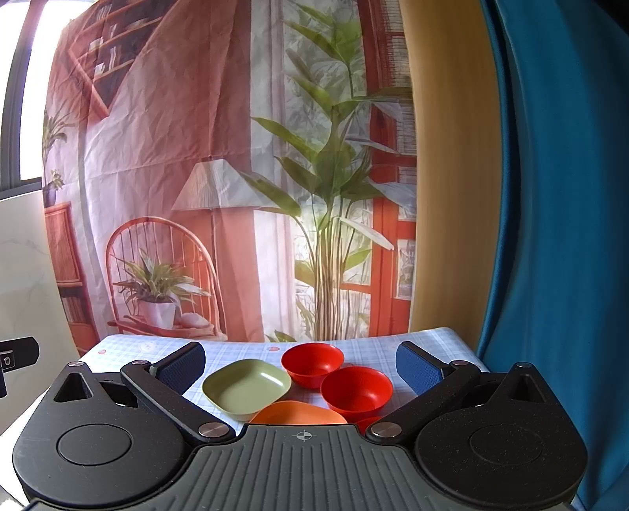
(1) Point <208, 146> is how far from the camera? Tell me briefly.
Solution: Maybe 0.653 m.
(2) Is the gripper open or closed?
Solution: It is open.
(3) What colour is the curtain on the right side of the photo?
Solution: The curtain on the right is blue.
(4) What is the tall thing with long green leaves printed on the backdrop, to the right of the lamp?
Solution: A potted-style leafy plant.
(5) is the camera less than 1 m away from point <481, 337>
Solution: Yes
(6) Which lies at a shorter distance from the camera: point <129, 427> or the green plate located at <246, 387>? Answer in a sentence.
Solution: Point <129, 427> is closer to the camera.
